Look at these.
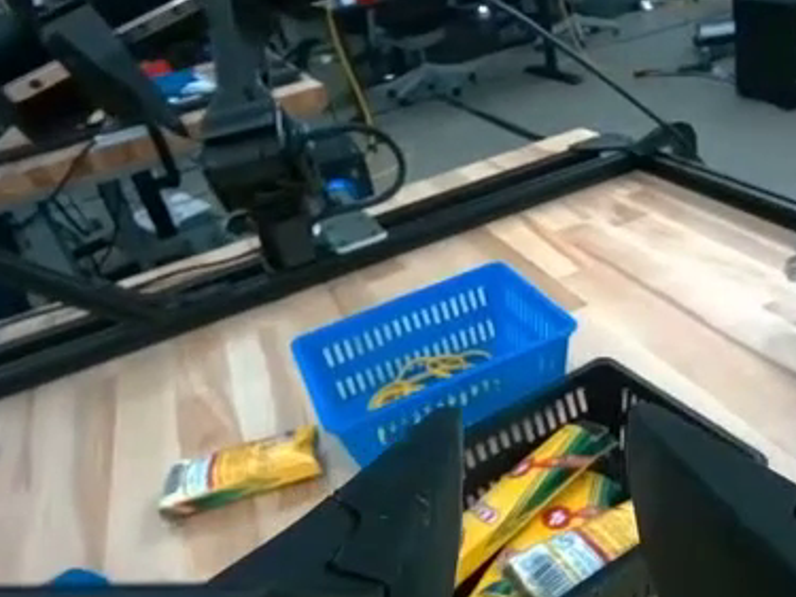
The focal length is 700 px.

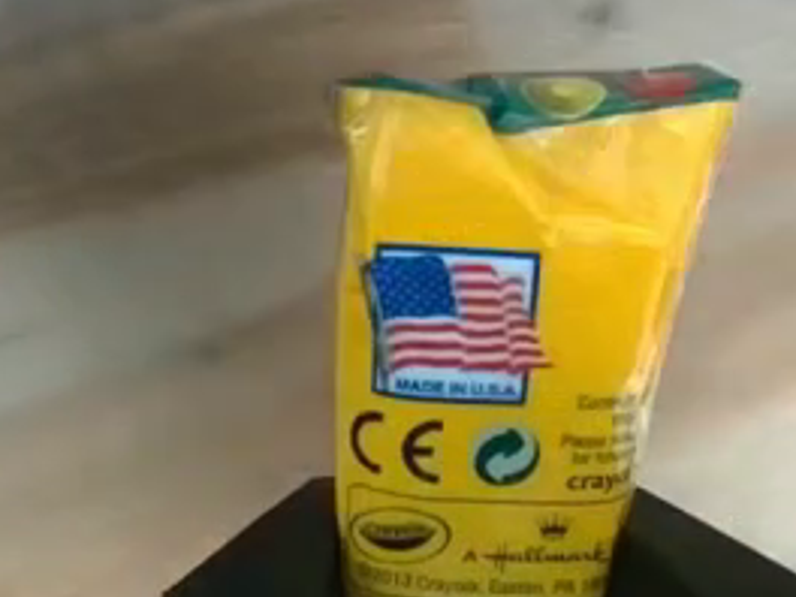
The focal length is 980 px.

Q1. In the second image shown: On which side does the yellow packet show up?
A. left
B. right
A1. B

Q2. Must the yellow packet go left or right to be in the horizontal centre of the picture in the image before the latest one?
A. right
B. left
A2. A

